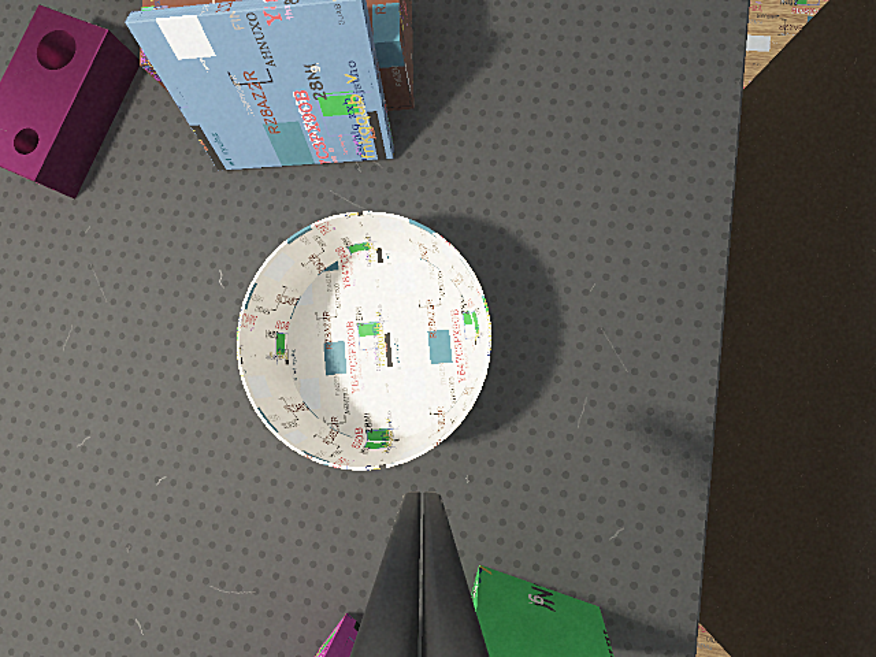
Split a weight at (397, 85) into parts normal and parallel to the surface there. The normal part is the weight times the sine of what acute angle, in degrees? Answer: 0°
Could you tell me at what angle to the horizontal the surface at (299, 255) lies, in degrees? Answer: 86°
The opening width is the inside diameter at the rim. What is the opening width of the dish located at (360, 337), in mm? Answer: 111 mm
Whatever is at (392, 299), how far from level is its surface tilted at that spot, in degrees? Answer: 0°
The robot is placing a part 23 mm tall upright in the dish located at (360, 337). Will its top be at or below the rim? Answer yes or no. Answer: yes
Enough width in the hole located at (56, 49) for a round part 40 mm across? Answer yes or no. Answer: no
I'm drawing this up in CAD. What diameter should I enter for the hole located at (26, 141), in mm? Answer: 15 mm
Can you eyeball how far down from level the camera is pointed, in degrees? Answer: 83°
